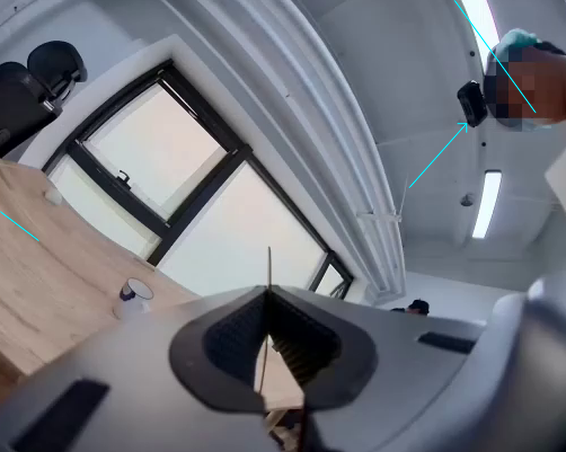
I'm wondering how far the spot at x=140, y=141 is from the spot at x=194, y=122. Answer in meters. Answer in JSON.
{"value_m": 0.397}
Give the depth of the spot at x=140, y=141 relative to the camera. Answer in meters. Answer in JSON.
{"value_m": 0.766}
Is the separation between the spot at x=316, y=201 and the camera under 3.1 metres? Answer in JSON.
{"value": true}
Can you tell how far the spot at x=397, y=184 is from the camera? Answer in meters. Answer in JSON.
{"value_m": 2.210}
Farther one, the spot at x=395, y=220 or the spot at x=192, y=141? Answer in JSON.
{"value": "spot at x=395, y=220"}
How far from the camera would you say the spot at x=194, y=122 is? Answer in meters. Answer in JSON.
{"value_m": 0.961}
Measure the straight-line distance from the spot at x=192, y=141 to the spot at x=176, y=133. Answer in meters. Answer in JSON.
{"value_m": 0.122}
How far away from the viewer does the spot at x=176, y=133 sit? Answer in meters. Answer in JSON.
{"value_m": 0.903}
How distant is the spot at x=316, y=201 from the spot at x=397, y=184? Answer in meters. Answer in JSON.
{"value_m": 1.633}
